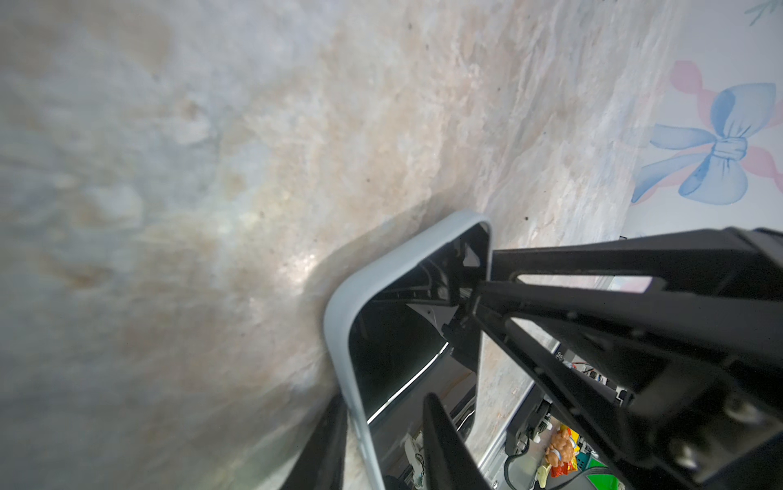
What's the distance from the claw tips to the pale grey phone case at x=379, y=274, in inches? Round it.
Close to 2 in.
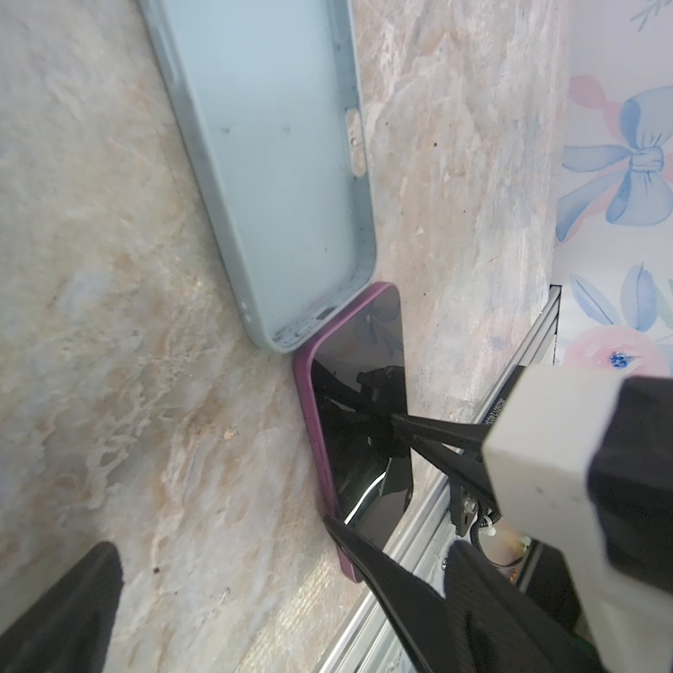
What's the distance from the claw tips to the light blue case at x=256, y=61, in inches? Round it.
Close to 5 in.
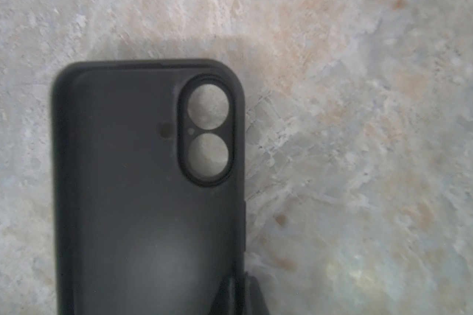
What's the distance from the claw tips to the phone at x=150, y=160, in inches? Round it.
Close to 2 in.
